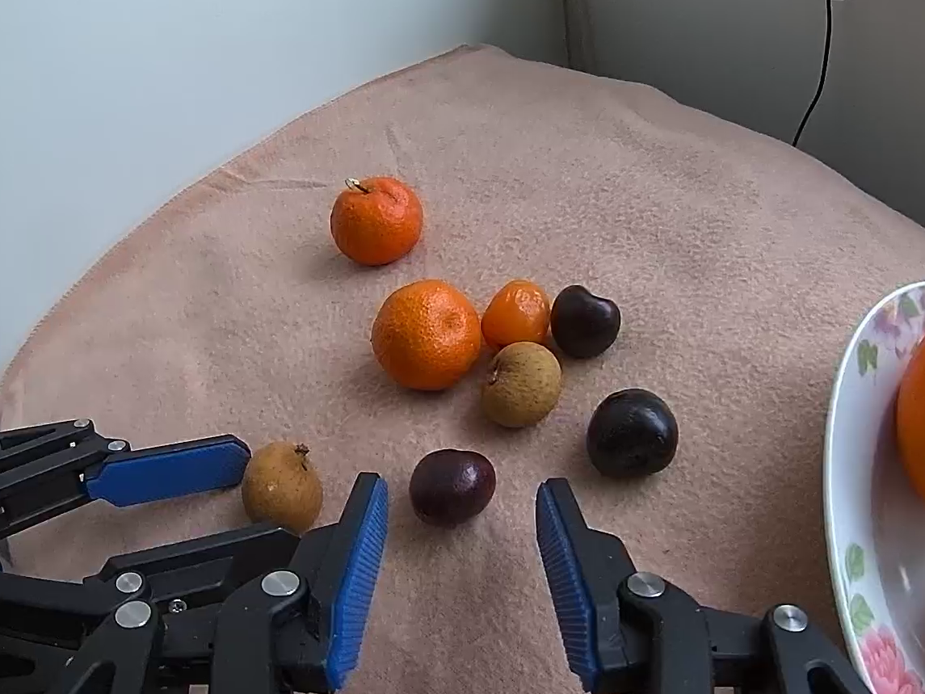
true width of the dark plum at (451, 486) (mm) = 23
closest between the larger tangerine at (426, 333) and the dark plum at (451, 486) = dark plum
the pink cloth at (696, 178) distance from the dark plum at (451, 486) (mm) = 193
